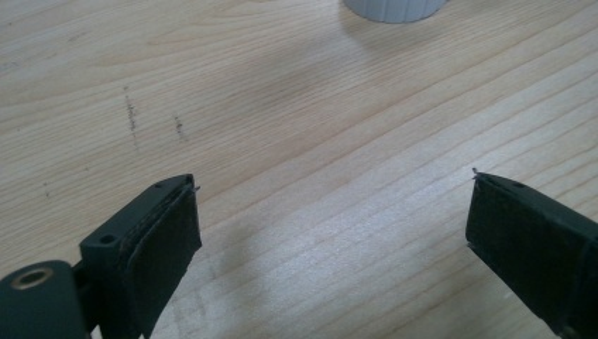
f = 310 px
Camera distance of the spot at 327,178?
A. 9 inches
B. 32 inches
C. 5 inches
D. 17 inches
C.
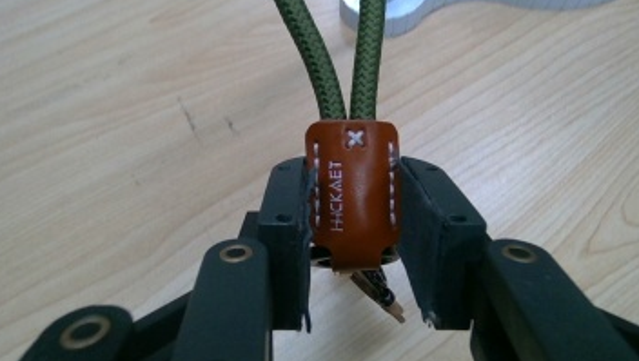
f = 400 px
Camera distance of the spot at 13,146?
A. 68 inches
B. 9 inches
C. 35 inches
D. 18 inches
B.
